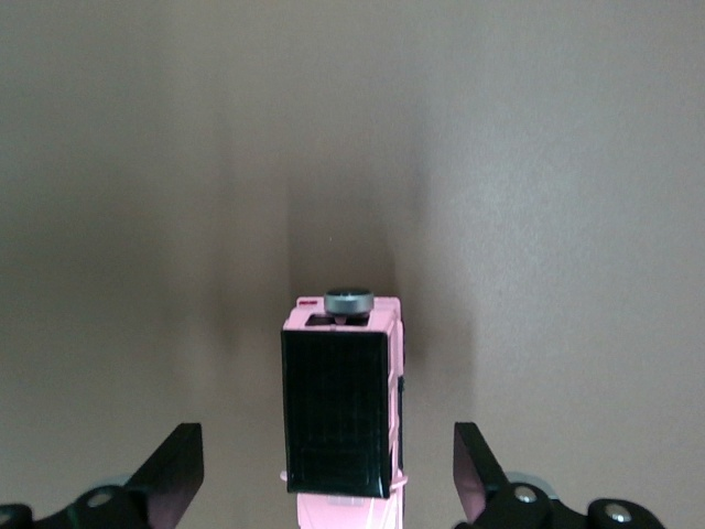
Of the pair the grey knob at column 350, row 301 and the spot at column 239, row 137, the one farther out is the spot at column 239, row 137.
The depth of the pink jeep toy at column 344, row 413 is seventeen centimetres.
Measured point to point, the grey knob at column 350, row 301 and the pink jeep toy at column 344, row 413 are four centimetres apart.
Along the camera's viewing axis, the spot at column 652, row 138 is eighteen centimetres out.
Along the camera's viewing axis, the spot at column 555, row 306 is twenty centimetres out.
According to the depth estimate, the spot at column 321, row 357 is sixteen centimetres from the camera.
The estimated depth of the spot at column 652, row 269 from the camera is nineteen centimetres.
